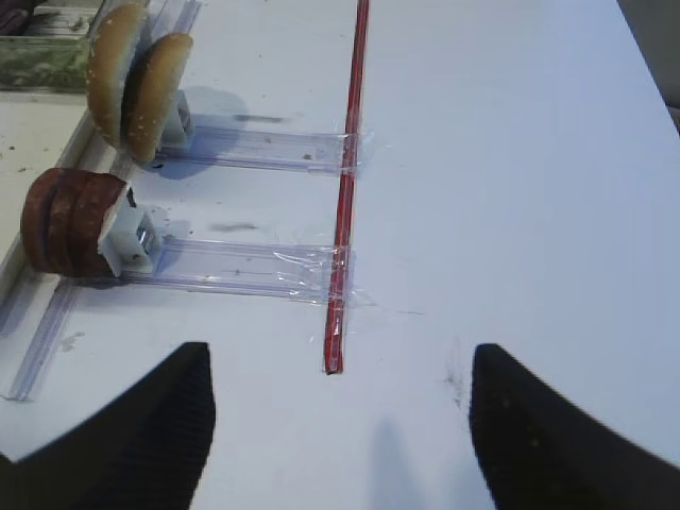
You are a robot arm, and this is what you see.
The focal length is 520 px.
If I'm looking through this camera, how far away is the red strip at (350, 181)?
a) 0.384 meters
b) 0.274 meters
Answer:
a) 0.384 meters
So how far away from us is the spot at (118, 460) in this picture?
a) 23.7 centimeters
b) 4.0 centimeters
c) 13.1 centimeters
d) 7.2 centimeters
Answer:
d) 7.2 centimeters
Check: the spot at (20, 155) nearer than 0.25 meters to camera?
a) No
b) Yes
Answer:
a) No
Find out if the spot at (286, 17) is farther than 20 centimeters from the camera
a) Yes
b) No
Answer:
a) Yes
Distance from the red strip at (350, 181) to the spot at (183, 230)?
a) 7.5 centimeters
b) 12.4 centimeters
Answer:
b) 12.4 centimeters
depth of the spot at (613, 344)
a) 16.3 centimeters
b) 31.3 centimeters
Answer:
b) 31.3 centimeters
